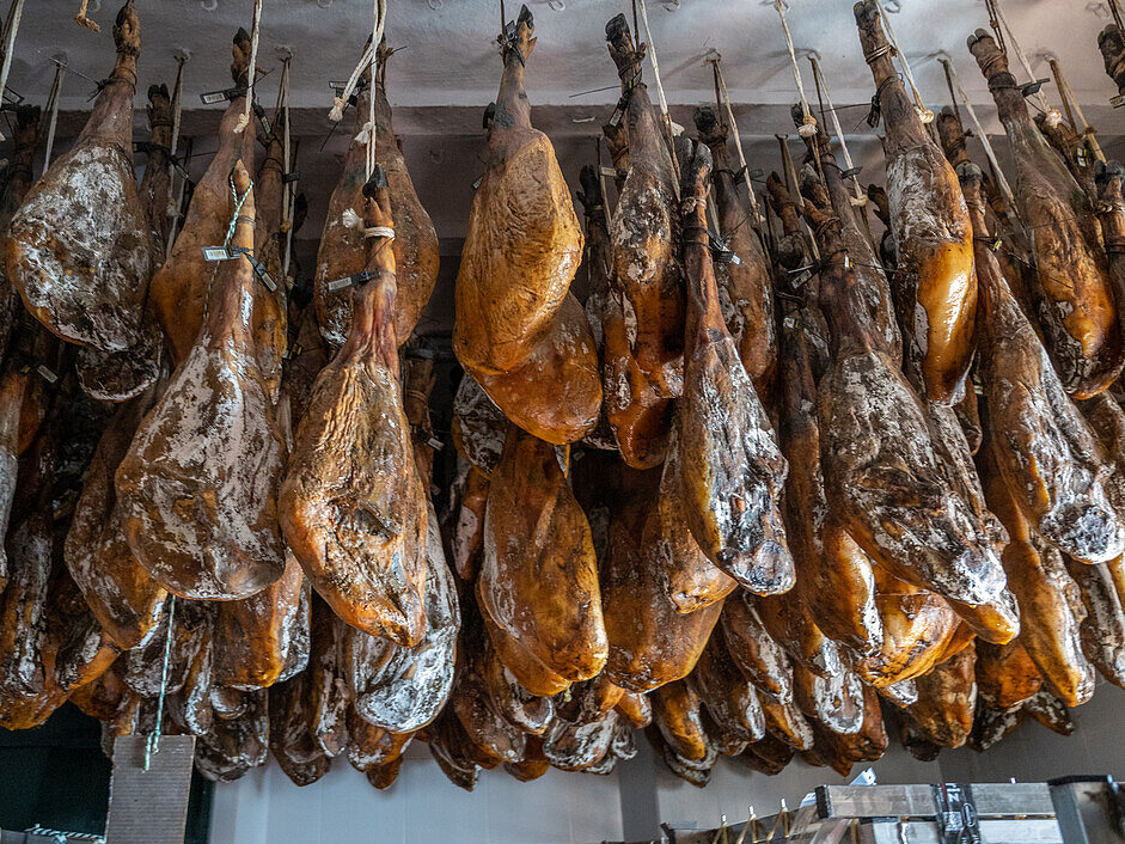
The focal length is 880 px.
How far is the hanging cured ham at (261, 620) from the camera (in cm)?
242.8
